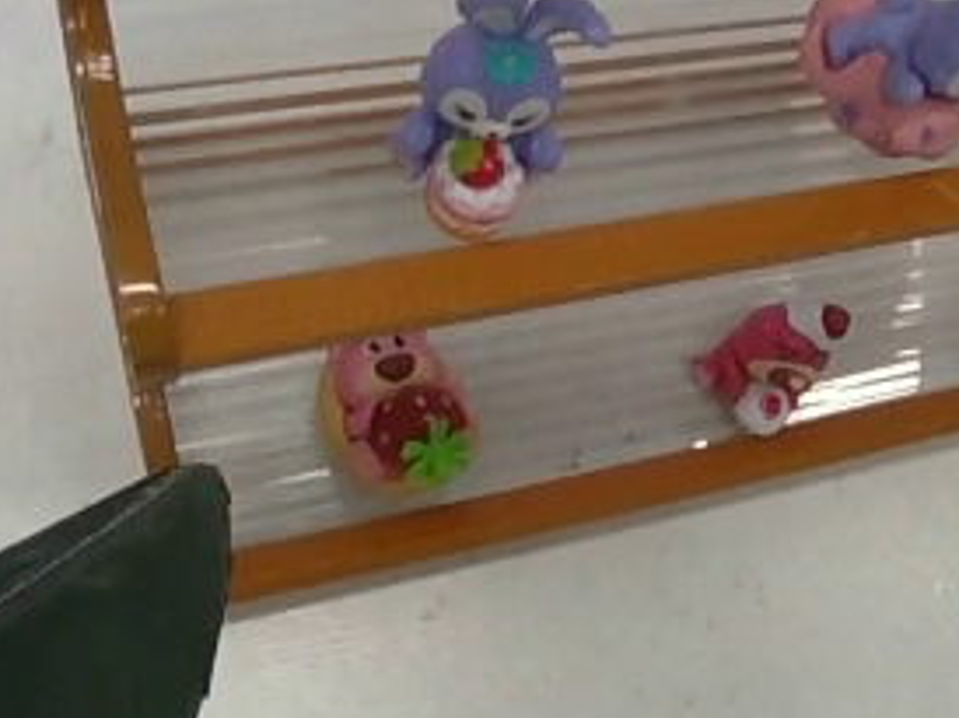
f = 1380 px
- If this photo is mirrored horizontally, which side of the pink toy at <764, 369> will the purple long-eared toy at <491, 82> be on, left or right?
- right
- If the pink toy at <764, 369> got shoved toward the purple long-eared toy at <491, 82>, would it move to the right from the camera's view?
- no
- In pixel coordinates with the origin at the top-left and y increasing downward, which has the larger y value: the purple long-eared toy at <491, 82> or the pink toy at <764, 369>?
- the pink toy
